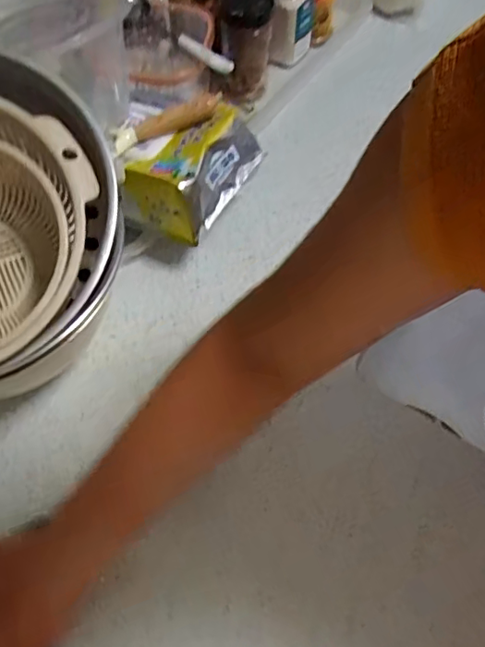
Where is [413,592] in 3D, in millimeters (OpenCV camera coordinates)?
(127, 200, 435)

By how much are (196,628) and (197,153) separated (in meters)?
0.392

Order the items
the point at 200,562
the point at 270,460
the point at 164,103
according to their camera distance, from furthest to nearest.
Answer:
the point at 164,103, the point at 270,460, the point at 200,562

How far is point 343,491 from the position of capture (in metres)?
0.468

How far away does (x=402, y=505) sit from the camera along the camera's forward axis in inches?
18.20

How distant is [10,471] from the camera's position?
1.558 feet

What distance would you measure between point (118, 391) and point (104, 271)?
0.145m

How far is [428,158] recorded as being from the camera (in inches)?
9.29

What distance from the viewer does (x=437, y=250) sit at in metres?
0.253

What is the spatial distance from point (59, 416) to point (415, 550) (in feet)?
1.027

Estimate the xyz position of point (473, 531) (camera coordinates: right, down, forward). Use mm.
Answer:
(178, 161, 457)

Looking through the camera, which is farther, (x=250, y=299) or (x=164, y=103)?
(x=164, y=103)

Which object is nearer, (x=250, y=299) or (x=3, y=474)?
(x=250, y=299)

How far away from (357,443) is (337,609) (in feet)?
0.418

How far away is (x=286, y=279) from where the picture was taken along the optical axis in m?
0.377

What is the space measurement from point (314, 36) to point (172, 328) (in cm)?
45.7

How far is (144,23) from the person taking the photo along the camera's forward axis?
2.149 ft

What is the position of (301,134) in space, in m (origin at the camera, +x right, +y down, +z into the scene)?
(0.072, -0.231, 0.716)

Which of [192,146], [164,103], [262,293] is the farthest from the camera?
[164,103]

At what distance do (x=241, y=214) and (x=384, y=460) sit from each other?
0.995 feet

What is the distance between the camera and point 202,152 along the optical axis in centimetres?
52.6

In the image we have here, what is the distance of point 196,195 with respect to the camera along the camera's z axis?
523 millimetres

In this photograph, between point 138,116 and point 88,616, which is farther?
point 138,116
